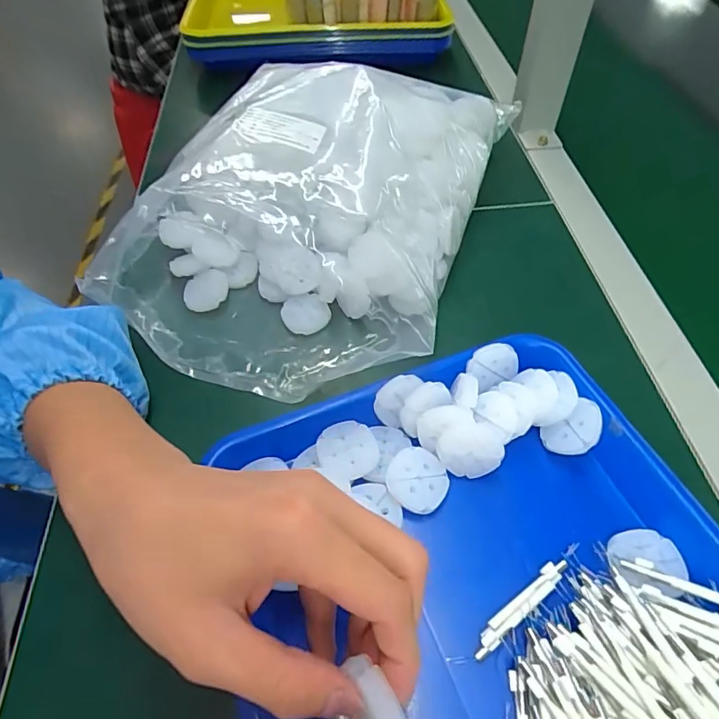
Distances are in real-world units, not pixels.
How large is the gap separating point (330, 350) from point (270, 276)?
0.281ft

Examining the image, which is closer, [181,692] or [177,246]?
[181,692]

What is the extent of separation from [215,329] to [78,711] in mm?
248

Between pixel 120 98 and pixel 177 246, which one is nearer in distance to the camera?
pixel 177 246

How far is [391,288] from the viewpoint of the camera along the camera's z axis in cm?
36.8

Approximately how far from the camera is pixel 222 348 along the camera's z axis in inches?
14.56

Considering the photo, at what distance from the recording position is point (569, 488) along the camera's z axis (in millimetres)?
290

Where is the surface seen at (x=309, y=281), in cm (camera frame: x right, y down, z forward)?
(-3.9, -6.1, 38.8)

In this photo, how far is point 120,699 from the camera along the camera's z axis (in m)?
0.276

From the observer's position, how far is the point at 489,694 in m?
0.231

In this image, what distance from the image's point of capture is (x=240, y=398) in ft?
1.150

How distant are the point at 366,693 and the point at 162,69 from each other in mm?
1342

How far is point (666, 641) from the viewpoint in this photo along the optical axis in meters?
0.223

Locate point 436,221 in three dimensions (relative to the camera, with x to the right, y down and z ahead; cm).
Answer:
(6.2, -11.0, 39.5)

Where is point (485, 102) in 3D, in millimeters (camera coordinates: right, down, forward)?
(118, -242, 465)

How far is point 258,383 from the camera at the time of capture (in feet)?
1.131

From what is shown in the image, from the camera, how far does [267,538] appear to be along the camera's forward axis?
0.559ft

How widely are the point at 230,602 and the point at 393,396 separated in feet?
0.508

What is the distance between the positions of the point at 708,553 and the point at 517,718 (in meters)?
0.125

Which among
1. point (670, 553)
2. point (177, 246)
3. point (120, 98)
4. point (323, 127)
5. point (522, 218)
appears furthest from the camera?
point (120, 98)

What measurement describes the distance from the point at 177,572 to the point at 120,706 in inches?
6.52

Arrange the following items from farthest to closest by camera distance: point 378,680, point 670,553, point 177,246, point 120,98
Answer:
point 120,98 > point 177,246 > point 670,553 > point 378,680

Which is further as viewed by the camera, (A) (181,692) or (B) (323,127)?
(B) (323,127)
